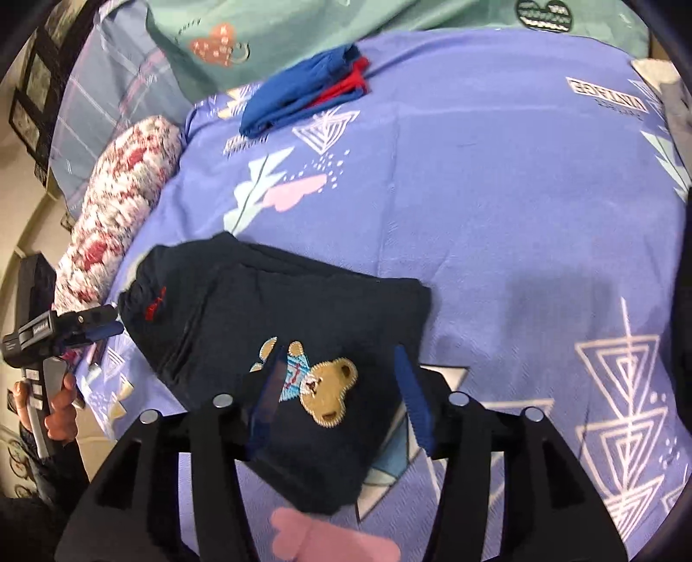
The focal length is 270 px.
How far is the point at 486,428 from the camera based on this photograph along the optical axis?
60 mm

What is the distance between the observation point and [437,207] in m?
0.202

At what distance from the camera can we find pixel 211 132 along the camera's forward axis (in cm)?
51.0

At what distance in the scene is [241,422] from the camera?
0.071m

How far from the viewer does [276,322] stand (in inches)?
7.41

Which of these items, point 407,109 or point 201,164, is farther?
point 201,164

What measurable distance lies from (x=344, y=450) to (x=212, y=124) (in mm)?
716

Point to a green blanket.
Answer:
(302, 26)

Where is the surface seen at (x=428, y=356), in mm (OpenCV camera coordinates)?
(53, 45, 155)

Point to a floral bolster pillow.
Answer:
(116,212)

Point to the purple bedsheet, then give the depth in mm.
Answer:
(497,194), 184 mm

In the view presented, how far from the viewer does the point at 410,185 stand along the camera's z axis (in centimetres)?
22.5

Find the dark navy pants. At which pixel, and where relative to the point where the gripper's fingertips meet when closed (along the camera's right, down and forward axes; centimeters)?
(277, 315), offset (-4.9, -1.3, 6.1)

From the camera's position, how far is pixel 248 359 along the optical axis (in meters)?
0.187

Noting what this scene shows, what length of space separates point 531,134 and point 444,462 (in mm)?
299

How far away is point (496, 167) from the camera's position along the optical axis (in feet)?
0.639

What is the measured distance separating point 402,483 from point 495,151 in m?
0.278

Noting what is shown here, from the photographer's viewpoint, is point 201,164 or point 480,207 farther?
point 201,164

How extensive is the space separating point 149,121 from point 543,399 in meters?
0.912

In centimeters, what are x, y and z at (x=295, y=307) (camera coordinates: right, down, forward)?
(-3.3, 1.7, 18.5)

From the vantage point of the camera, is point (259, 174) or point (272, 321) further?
point (259, 174)
